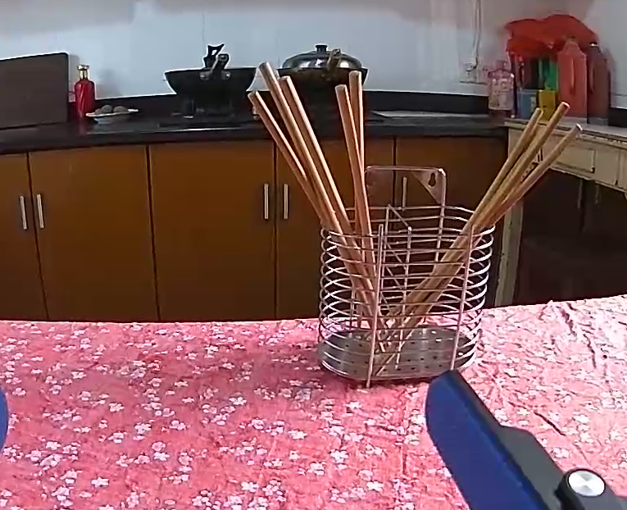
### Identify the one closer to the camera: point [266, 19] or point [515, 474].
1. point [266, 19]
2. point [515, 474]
2

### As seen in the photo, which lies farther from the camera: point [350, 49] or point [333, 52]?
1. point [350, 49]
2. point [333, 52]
1

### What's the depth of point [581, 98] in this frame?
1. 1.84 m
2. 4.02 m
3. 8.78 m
1

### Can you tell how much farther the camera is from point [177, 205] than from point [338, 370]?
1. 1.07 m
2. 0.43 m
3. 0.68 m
1

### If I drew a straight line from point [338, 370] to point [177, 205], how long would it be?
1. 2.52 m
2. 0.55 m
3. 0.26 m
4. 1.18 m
4

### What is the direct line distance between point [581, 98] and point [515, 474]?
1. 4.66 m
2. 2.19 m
2

